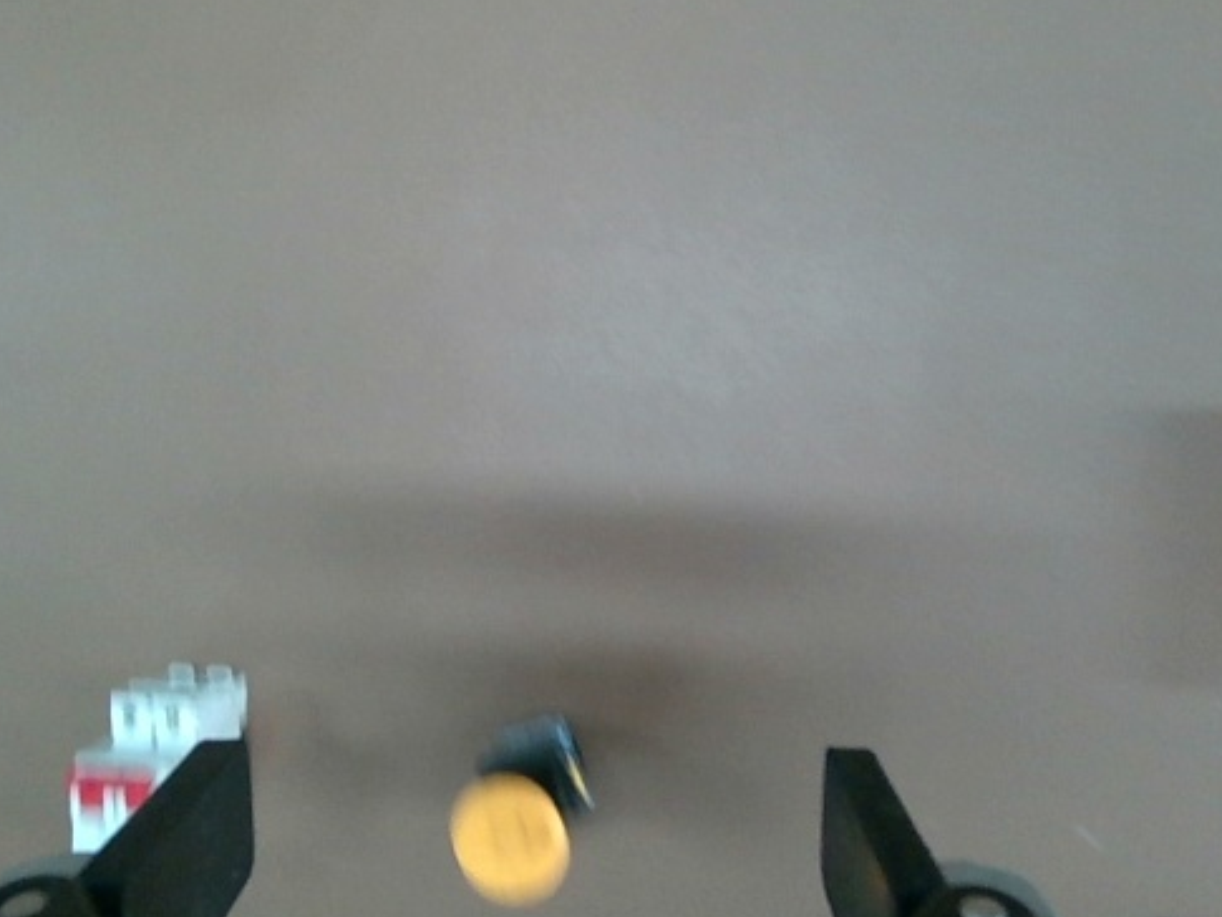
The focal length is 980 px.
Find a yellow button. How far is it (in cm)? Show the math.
Pixel: (507, 827)
Opposite edges: (452, 840), (568, 840)
Size in pixels = 568 - 452 = 116 px
True size ≈ 3.9 cm
Depth = focal length * true size / size in pixels = 980 * 3.9 / 116 = 32.9 cm
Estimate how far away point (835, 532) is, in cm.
39.6
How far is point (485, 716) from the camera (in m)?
0.407
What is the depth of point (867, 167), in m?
0.394
